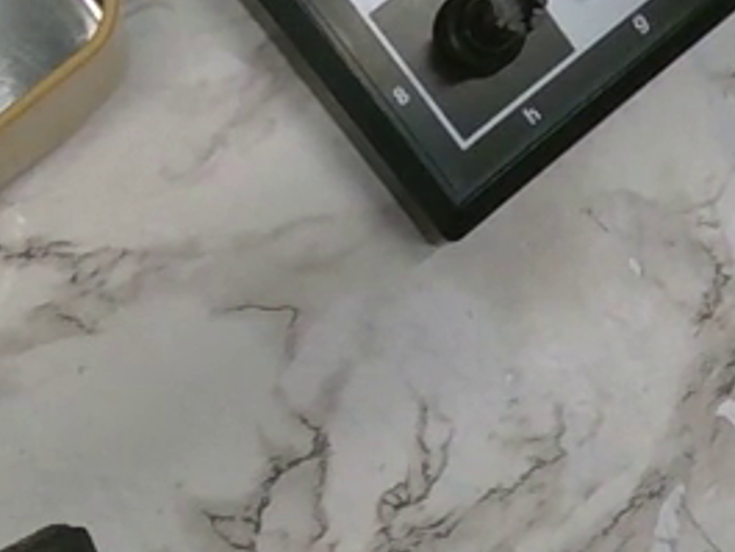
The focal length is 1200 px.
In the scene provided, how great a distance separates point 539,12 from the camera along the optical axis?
0.249 metres

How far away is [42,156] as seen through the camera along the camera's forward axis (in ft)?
0.829

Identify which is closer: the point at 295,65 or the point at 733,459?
the point at 295,65

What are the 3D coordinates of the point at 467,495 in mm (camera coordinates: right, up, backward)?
(23, -50, -270)

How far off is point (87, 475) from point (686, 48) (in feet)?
0.516

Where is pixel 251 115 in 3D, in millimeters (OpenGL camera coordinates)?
(-23, 33, -261)

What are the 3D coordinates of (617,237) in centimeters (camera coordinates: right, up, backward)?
(5.8, 0.9, -27.7)

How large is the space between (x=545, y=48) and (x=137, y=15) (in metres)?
0.084

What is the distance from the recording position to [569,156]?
27.4 centimetres

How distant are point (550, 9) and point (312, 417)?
0.329 feet

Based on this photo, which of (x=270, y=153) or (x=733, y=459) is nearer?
(x=270, y=153)

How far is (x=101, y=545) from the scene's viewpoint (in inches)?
10.03

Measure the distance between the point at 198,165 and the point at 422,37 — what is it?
5.3cm

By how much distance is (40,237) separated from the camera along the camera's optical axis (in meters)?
0.253

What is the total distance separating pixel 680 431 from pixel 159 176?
13.2cm

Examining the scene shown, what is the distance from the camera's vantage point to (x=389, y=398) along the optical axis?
0.266m

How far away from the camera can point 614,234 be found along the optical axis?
10.90 inches

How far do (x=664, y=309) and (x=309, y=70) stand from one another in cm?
9.9

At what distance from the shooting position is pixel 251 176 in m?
0.261

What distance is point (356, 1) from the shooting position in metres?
0.249
